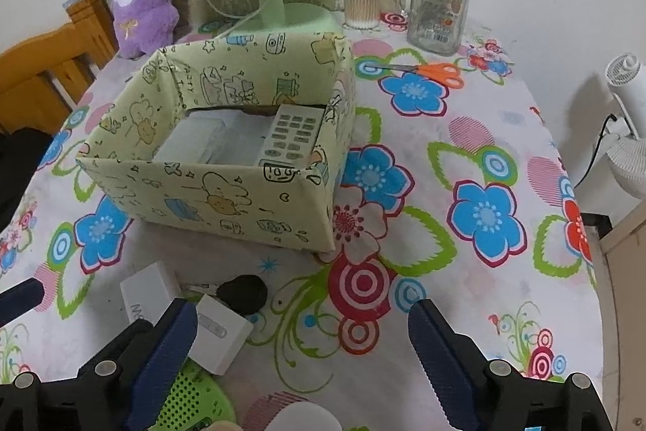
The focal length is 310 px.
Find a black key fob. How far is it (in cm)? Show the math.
Location: (246, 290)
Endpoints: (228, 280), (263, 307)
Size in pixels = √((263 - 228)² + (307 - 280)²) = 44 px
Physical size ≈ 3.4 cm
Depth = focal length · physical size / size in pixels = 310 · 3.4 / 44 = 24.0 cm
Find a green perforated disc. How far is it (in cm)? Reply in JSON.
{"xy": [192, 401], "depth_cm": 18.7}
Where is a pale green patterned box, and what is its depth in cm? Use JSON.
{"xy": [223, 197], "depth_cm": 18.4}
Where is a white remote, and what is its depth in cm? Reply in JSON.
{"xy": [291, 138], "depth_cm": 26.6}
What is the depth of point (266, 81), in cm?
27.5
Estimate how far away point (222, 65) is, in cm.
26.6
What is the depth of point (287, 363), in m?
0.20
